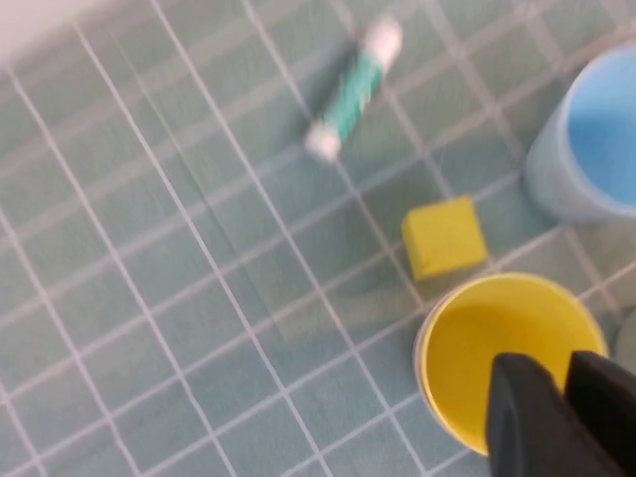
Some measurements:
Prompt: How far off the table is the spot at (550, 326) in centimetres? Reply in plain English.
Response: Its height is 7.2 cm.

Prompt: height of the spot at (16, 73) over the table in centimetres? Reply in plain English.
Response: It's 0.0 cm up.

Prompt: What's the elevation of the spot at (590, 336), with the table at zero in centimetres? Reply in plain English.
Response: It's 9.6 cm up.

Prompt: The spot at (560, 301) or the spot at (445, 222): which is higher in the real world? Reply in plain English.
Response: It's the spot at (560, 301).

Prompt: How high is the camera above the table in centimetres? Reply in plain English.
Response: It's 35.9 cm up.

